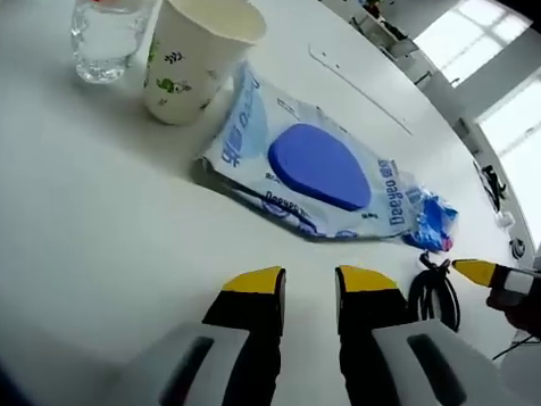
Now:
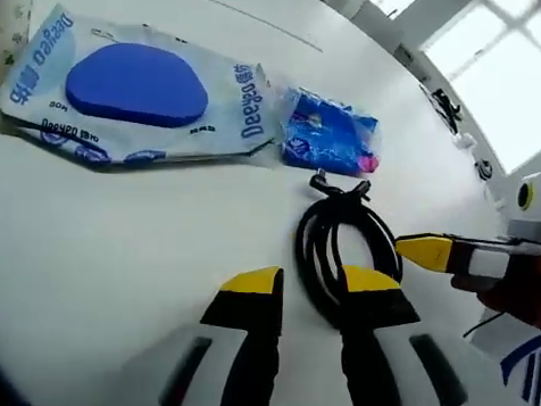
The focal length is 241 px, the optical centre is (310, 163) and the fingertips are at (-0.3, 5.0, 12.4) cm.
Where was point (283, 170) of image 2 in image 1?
[404, 247]
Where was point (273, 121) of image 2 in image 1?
[411, 215]
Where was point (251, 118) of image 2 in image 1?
[396, 210]
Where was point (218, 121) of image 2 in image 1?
[377, 209]
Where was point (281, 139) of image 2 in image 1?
[414, 229]
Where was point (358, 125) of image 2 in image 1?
[443, 214]
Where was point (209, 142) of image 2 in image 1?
[376, 227]
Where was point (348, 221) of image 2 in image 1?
[433, 285]
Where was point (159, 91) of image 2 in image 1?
[343, 180]
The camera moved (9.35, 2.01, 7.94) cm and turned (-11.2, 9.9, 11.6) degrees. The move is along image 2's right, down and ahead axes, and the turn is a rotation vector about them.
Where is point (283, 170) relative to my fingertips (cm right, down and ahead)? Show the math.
Same point in image 1: (404, 247)
Lens distortion: too large to triangulate
Estimated depth ≈ 19.2 cm
Right of the camera = (x - centre x) * depth / focal length = (283 - 310) * 19.2 / 241 = -2.2 cm
Down from the camera = (y - centre y) * depth / focal length = (170 - 163) * 19.2 / 241 = 0.6 cm
From the fingertips = (right, down, depth) - fingertips = (-2.2, 0.6, 19.2) - (-0.3, 5.0, 12.4) = (-1.9, -4.4, 6.8) cm
Between the fingers? no
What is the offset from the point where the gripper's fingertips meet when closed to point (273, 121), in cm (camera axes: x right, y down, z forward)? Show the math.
Same point in image 1: (411, 215)
Lens distortion: too large to triangulate
Estimated depth ≈ 17.1 cm
Right of the camera = (x - centre x) * depth / focal length = (273 - 310) * 17.1 / 241 = -2.6 cm
Down from the camera = (y - centre y) * depth / focal length = (121 - 163) * 17.1 / 241 = -3.0 cm
From the fingertips = (right, down, depth) - fingertips = (-2.6, -3.0, 17.1) - (-0.3, 5.0, 12.4) = (-2.3, -8.0, 4.7) cm
Between the fingers? no
